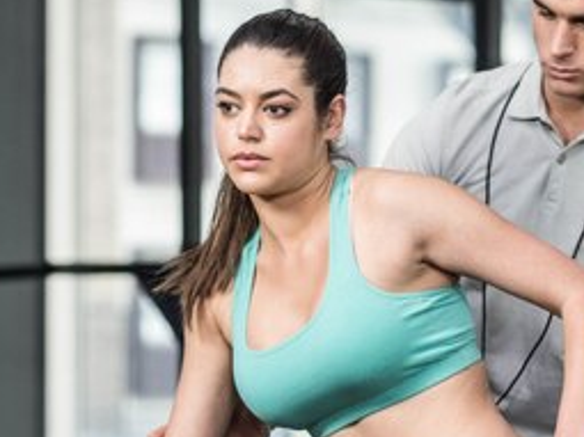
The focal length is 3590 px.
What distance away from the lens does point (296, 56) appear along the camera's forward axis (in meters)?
3.84

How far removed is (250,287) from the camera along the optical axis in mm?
3932

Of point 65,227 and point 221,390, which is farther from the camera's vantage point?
point 65,227

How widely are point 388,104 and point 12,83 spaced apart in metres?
1.25

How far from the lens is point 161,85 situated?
1265 cm

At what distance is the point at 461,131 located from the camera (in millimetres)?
4439

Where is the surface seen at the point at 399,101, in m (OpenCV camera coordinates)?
(0.35, -0.38, 11.80)

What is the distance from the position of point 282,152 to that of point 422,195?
0.16 m

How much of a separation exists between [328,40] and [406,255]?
0.28 m

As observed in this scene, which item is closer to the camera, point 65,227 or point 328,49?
point 328,49

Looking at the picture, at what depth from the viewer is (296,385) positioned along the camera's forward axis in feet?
12.4

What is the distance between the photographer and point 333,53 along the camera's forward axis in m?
3.91

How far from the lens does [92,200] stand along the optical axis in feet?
41.5

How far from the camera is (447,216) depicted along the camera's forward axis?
12.4 ft

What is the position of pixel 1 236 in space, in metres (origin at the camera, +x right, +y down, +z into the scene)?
(-0.95, 0.06, 11.81)

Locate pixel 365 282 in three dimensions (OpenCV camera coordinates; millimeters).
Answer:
(77, 67, 3762)

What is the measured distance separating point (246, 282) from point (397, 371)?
0.25 metres

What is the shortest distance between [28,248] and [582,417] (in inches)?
335

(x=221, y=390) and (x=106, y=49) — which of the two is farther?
(x=106, y=49)

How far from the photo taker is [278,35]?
3.84 metres

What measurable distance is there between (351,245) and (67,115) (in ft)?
28.9
